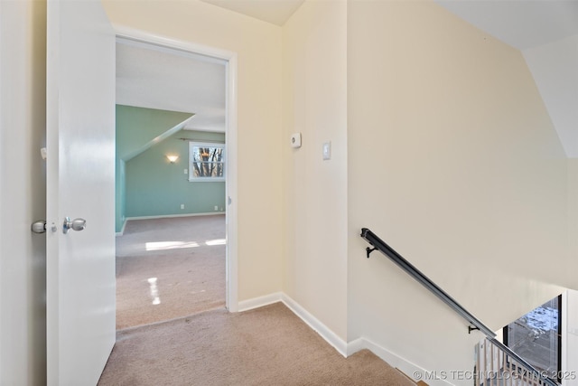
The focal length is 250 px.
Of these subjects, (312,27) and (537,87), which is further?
(537,87)

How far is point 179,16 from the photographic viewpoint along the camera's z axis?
183 centimetres

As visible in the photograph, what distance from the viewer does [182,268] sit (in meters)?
3.15

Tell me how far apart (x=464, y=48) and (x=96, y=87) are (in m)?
2.76

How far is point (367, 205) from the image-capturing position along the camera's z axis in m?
1.60

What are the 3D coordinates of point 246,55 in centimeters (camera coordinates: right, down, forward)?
(-35, -111, 206)

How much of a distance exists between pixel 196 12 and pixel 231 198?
1408 millimetres

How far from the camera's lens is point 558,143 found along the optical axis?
10.6 ft

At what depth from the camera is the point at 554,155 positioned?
3.21 meters

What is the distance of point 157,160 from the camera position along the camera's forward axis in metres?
7.15

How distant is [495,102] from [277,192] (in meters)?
2.28

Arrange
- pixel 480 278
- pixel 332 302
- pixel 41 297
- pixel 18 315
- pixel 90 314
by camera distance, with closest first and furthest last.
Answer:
pixel 18 315 < pixel 41 297 < pixel 90 314 < pixel 332 302 < pixel 480 278

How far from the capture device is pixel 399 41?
1.74 m

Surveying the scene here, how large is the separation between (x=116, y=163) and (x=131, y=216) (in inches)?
94.0

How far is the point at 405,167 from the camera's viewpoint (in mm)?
1774

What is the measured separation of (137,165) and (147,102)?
276 cm

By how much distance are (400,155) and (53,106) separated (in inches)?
71.2

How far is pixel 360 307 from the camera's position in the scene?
158cm

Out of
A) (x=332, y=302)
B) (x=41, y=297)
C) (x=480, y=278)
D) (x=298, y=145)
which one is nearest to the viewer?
(x=41, y=297)

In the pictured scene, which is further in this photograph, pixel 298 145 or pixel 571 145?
pixel 571 145

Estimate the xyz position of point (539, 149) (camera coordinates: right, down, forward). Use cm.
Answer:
(294, -51, 298)

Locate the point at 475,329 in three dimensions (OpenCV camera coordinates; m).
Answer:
(1.74, 1.27, 2.38)
